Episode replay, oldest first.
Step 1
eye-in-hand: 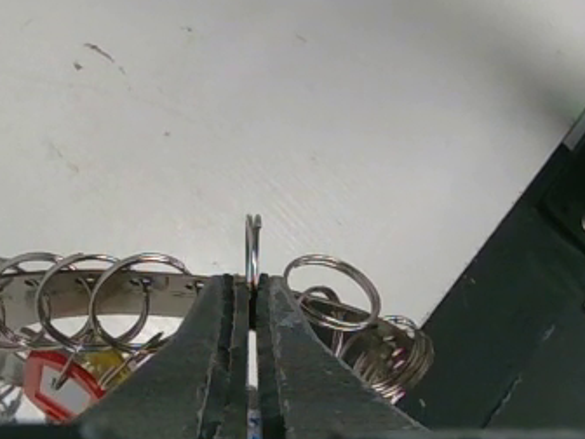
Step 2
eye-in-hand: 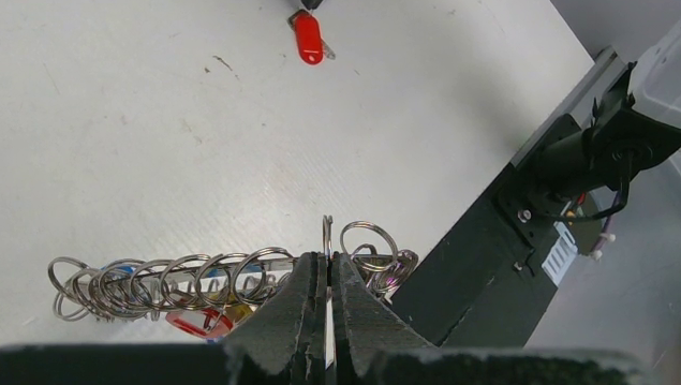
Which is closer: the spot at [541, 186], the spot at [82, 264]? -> the spot at [82, 264]
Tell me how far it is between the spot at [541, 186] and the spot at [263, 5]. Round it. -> 34 cm
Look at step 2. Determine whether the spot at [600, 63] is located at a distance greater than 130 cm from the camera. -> no
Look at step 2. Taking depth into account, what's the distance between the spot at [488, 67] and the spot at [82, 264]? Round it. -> 47 cm
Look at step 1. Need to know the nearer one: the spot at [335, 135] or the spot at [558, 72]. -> the spot at [335, 135]
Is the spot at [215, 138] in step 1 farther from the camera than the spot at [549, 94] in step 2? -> no
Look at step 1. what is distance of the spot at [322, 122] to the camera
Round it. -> 46 cm
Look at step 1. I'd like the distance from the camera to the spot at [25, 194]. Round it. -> 37 cm
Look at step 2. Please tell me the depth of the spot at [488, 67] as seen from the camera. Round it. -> 55 cm
